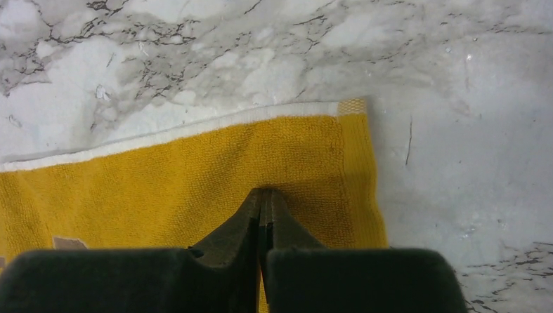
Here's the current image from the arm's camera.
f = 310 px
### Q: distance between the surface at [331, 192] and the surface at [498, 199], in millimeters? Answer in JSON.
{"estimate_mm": 66}

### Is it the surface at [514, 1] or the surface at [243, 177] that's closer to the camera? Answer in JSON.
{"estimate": "surface at [514, 1]"}

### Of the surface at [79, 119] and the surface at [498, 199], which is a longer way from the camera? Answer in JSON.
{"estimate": "surface at [79, 119]"}

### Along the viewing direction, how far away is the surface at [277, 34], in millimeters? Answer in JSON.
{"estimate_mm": 135}

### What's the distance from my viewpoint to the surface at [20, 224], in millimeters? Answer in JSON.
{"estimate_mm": 224}

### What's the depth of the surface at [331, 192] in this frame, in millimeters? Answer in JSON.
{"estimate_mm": 140}

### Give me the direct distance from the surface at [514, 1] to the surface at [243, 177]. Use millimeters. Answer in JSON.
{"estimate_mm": 129}

